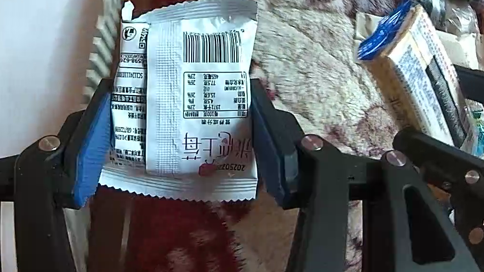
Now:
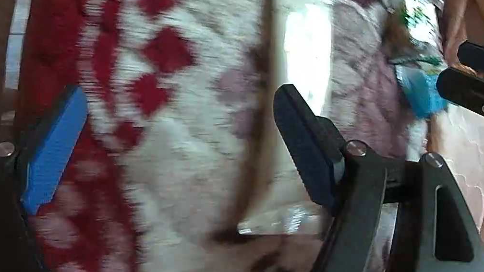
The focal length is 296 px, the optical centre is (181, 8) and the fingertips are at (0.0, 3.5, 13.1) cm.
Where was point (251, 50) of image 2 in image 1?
[334, 129]
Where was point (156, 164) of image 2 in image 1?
[259, 228]
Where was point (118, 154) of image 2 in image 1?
[229, 222]
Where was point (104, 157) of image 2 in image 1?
[217, 226]
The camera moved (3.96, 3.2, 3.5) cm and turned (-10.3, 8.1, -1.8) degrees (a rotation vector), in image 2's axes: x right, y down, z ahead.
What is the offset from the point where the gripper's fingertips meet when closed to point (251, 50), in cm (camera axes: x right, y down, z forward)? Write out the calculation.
In image 1: (334, 129)
Lens distortion: too large to triangulate
Depth by eye ~ 17.9 cm
Right of the camera ~ 4.4 cm
Down from the camera ~ 2.6 cm
Offset = (right, down, depth) - fingertips = (4.4, 2.6, 17.9) - (0.0, 3.5, 13.1) = (4.4, -0.9, 4.8) cm
Between the fingers? no
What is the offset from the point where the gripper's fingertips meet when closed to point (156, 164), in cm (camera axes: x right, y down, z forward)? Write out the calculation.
In image 1: (259, 228)
Lens distortion: too large to triangulate
Depth by eye ~ 15.2 cm
Right of the camera ~ -1.4 cm
Down from the camera ~ 8.9 cm
Offset = (right, down, depth) - fingertips = (-1.4, 8.9, 15.2) - (0.0, 3.5, 13.1) = (-1.4, 5.4, 2.1) cm
Between the fingers? no
